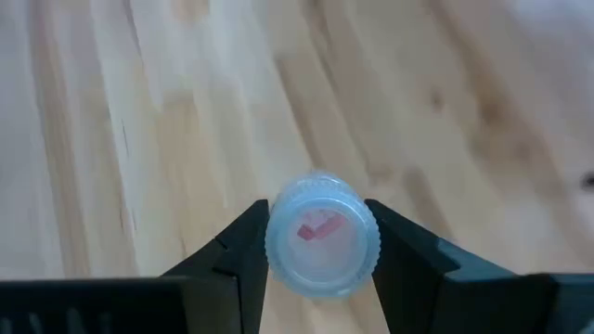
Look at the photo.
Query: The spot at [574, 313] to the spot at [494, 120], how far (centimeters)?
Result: 27.3 centimeters
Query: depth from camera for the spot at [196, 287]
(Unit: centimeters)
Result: 3.8 centimeters
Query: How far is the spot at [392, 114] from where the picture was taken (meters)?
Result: 0.273 meters
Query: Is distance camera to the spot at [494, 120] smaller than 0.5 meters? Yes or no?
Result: yes
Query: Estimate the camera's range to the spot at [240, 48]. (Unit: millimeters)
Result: 307 millimeters
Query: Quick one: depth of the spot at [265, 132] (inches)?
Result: 11.1 inches
